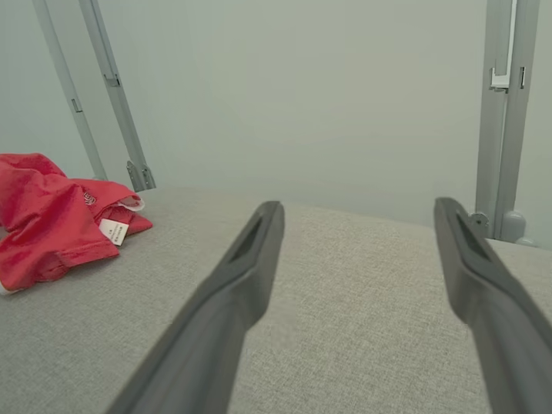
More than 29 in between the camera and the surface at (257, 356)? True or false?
false

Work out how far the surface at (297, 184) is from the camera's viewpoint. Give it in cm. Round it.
Estimated at 89 cm.

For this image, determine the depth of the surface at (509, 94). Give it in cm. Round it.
Somewhere near 55 cm.

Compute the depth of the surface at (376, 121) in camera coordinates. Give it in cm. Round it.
I'd say 70 cm.

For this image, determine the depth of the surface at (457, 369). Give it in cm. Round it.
Estimated at 25 cm.

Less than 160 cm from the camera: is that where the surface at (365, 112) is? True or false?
true

